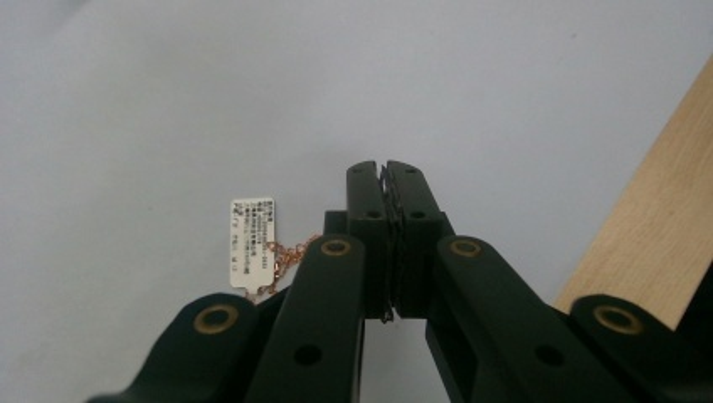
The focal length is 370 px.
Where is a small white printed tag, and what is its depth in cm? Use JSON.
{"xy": [251, 237], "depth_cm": 12.7}
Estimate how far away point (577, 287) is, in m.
0.144
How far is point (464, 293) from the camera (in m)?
0.064
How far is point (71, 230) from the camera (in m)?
0.124
